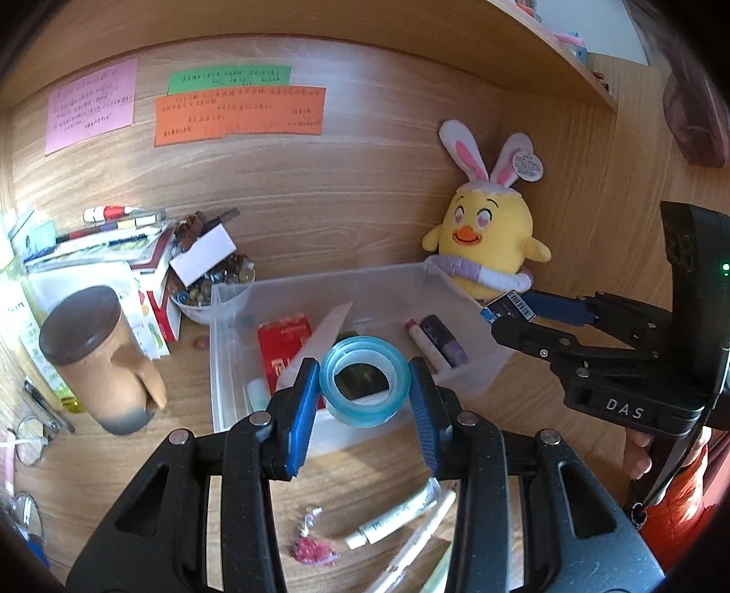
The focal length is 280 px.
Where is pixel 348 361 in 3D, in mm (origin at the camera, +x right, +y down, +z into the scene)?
(-7, 29, 122)

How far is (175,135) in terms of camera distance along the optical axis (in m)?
0.228

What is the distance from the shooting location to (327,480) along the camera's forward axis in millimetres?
184

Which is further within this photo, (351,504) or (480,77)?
(480,77)

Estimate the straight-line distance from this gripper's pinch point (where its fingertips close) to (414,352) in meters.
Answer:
0.194

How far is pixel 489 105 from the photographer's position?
0.361 meters

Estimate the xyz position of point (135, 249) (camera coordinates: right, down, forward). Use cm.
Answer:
(-20.0, -4.0, 18.1)

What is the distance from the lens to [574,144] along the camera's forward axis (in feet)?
0.920

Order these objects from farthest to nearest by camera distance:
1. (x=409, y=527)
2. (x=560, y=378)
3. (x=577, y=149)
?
(x=577, y=149) → (x=409, y=527) → (x=560, y=378)

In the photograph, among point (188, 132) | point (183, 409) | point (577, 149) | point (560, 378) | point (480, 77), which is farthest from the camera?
point (480, 77)

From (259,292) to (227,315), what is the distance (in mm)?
46

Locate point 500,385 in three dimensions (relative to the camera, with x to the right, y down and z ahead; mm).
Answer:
(154, 102, 282)

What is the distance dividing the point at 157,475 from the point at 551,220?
0.489 metres

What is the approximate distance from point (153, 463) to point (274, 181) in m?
0.334

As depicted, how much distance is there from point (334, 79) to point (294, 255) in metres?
0.249

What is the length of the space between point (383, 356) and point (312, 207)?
0.958 ft

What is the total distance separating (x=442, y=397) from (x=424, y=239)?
1.323ft

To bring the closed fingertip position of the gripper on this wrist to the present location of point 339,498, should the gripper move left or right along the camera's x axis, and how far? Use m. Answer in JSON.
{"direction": "left", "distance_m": 0.019}

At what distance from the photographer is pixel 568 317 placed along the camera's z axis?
163 mm

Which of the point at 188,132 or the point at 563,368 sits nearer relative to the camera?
the point at 563,368

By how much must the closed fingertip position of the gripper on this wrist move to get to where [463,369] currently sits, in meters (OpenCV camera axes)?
(0.077, 0.023, 0.073)

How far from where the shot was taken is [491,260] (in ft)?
1.144

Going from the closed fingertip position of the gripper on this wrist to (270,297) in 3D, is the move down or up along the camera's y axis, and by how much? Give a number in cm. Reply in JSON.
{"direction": "up", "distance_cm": 3.3}

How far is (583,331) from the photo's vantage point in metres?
0.330

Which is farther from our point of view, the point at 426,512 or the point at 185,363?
the point at 185,363

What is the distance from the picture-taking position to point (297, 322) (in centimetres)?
28.2

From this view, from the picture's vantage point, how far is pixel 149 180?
0.789 ft
